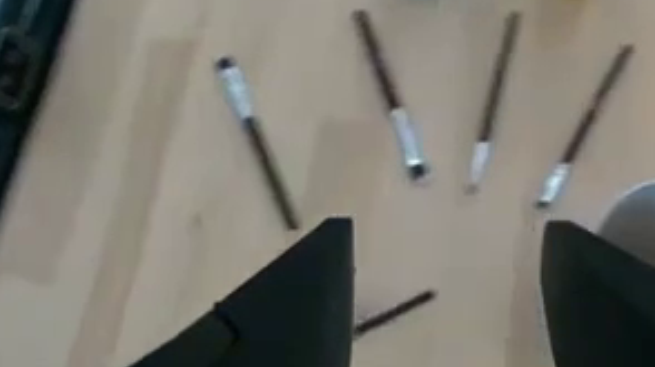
**Question:** How far away from the viewer does pixel (555, 116) sit? Reply in plain English.
**Answer:** It's roughly 48.1 centimeters from the lens.

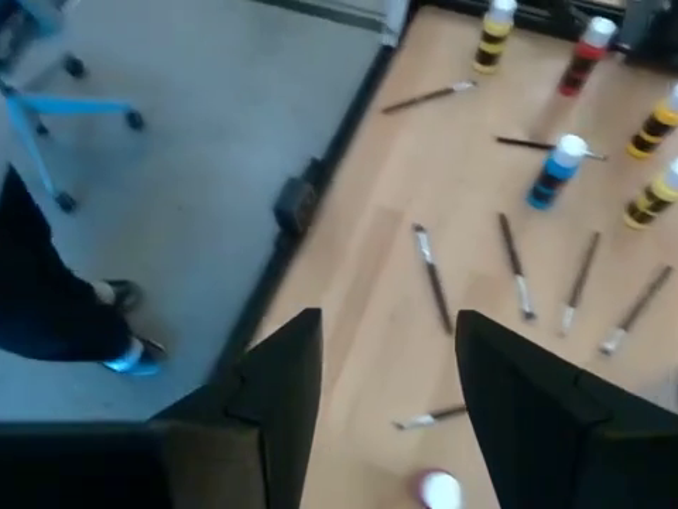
**Question:** How far away from the viewer does pixel (308, 31) sit? Reply in plain English.
**Answer:** It's roughly 192.7 centimeters from the lens.

